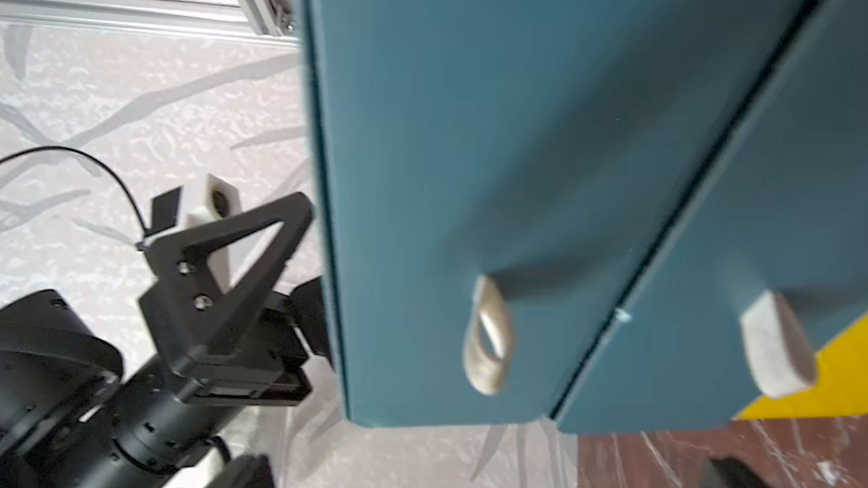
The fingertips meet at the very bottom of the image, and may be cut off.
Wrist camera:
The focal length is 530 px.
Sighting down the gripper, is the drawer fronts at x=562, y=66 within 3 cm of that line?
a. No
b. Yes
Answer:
a
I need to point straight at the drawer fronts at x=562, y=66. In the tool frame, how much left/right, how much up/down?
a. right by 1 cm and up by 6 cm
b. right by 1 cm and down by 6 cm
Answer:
a
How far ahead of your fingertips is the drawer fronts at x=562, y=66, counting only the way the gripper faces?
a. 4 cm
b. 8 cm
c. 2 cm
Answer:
c
